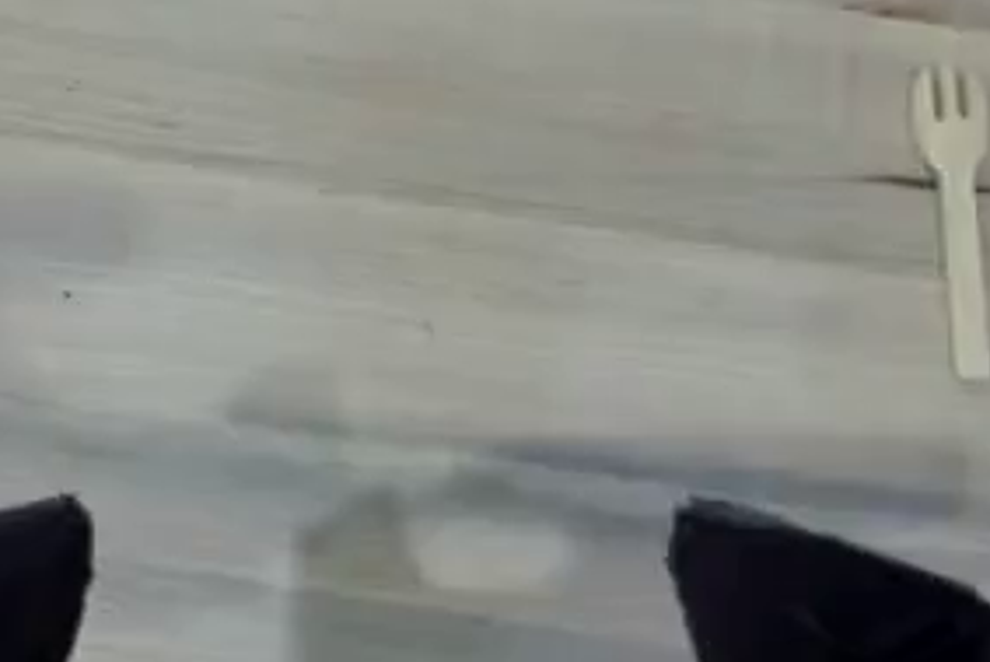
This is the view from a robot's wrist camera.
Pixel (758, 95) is 0.000 metres above the work surface.
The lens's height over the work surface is 0.466 metres.
